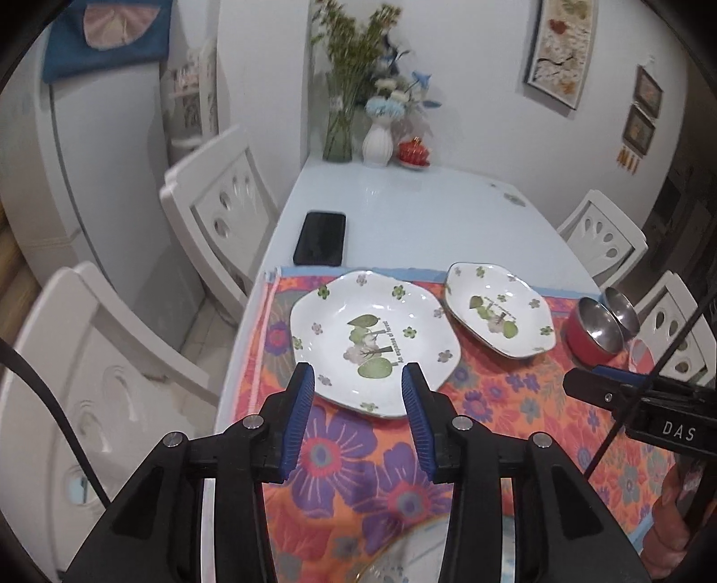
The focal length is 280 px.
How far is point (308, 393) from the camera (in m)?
0.104
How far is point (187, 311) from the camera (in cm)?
111.5
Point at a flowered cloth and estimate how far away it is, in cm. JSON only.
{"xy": [357, 489], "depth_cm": 21.0}
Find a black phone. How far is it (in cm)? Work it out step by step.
Location: (319, 245)
Edge pixels: (299, 237), (343, 241)
Size in the image = √((343 - 299)² + (241 - 237)²) = 44 px
Real size ≈ 7.6 cm
Distance = focal length · real size / size in the image = 280 · 7.6 / 44 = 48.4 cm
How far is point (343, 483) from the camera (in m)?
0.213
